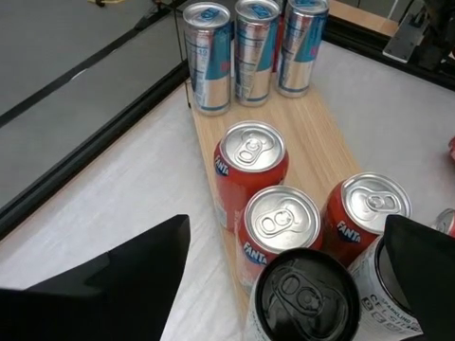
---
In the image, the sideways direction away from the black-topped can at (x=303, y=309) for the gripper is left.
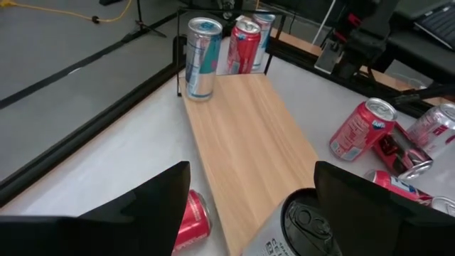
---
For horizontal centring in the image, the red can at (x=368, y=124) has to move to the left.
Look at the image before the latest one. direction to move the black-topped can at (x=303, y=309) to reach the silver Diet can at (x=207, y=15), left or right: left
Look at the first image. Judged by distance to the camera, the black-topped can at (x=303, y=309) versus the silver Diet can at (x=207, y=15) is closer.
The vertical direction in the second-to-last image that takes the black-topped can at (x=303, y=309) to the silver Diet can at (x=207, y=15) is up.
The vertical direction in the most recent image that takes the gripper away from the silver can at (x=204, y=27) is down.
